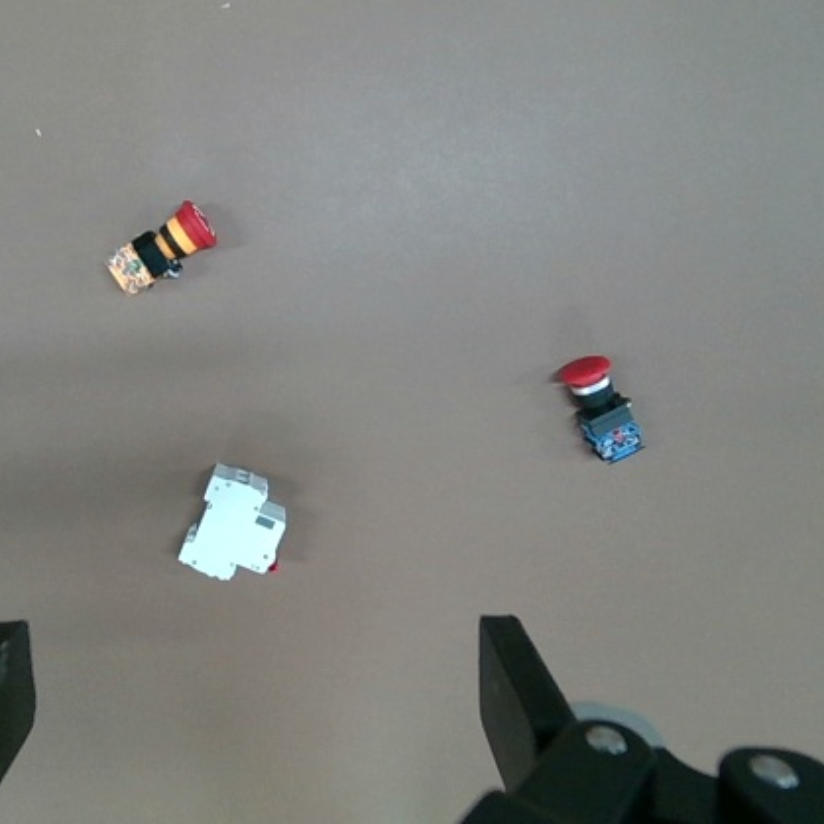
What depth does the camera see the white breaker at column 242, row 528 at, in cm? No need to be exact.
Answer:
Roughly 58cm
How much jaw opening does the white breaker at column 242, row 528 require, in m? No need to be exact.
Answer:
Roughly 0.06m
